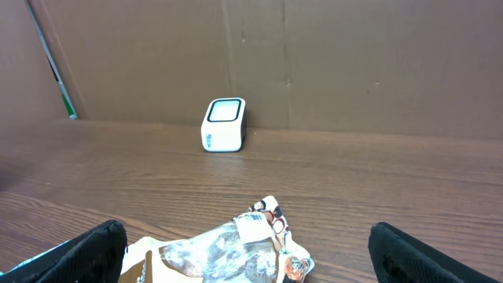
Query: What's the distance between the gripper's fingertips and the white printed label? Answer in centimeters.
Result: Roughly 22.6 cm.
